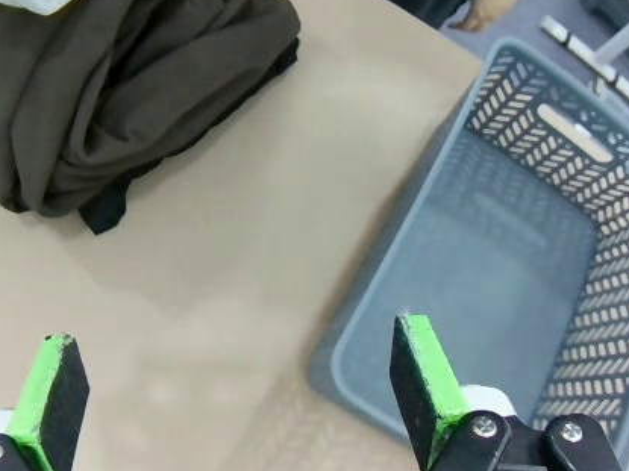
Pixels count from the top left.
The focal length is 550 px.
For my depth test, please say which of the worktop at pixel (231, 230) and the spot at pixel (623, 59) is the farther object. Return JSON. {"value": "spot at pixel (623, 59)"}
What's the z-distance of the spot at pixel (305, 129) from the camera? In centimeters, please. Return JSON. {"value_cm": 48.0}
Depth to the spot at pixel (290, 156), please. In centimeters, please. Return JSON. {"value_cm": 47.0}
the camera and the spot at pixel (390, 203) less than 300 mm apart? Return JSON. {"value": false}
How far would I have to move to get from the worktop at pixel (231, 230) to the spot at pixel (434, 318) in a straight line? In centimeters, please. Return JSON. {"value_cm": 18.4}
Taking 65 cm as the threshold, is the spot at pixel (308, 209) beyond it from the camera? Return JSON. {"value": false}
